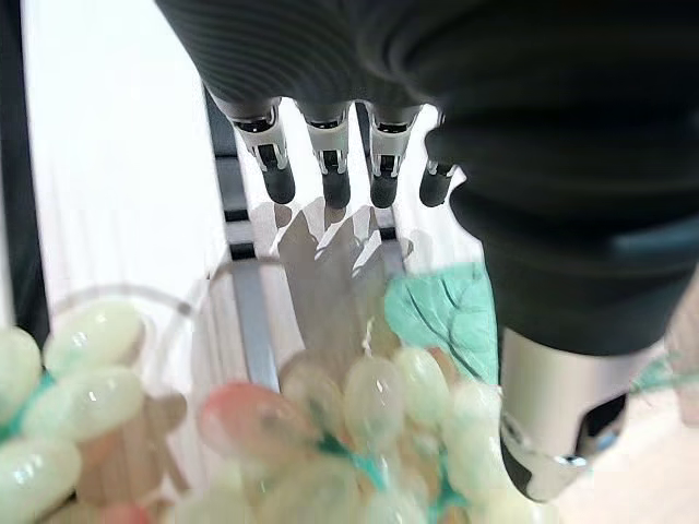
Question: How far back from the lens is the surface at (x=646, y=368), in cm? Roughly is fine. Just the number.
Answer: 21

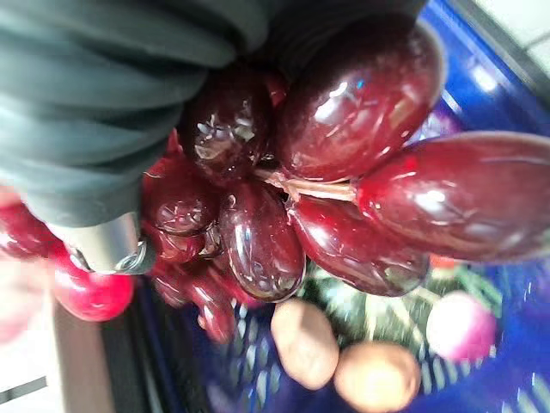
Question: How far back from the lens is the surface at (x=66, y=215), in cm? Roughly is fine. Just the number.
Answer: 6

